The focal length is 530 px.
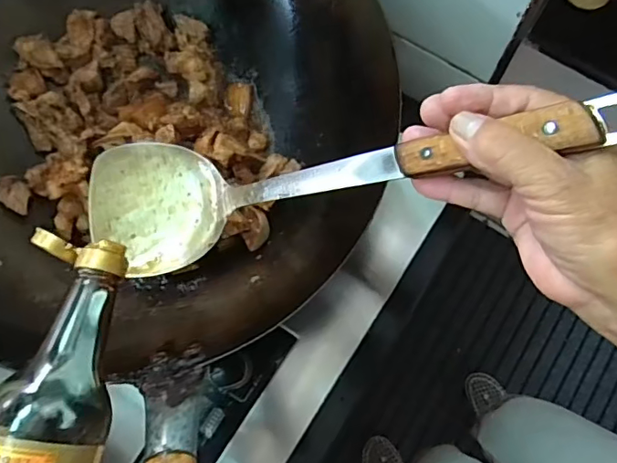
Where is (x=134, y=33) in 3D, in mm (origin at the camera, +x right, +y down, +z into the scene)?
(-172, -200, 548)

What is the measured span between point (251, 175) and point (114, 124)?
14.1cm

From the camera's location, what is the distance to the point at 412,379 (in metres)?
1.251

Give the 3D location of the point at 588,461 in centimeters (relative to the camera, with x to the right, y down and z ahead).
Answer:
(33.6, 27.5, 61.2)

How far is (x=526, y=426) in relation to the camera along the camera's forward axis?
79.8 centimetres

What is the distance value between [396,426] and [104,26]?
1039 millimetres

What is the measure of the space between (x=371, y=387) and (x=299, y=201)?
0.869m

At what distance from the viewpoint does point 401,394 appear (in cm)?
125.0

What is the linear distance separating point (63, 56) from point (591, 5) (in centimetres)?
57.6

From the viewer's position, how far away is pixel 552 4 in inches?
23.97

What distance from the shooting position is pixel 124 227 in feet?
1.376

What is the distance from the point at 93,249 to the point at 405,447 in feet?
3.506

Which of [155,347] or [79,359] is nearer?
[79,359]

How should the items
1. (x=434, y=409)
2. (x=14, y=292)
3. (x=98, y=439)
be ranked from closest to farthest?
(x=98, y=439), (x=14, y=292), (x=434, y=409)

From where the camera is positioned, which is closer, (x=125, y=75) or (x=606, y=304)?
(x=606, y=304)

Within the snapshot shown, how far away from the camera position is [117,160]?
1.375 ft

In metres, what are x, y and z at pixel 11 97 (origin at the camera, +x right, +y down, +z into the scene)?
(-0.275, -0.127, 0.527)

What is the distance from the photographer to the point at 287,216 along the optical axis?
0.500 m

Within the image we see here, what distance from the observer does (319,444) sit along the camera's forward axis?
1.227 meters

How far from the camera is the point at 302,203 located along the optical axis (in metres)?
0.496

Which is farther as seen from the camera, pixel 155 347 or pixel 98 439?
pixel 155 347

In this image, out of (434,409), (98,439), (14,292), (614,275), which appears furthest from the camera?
(434,409)

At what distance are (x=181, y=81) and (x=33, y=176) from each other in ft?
0.531
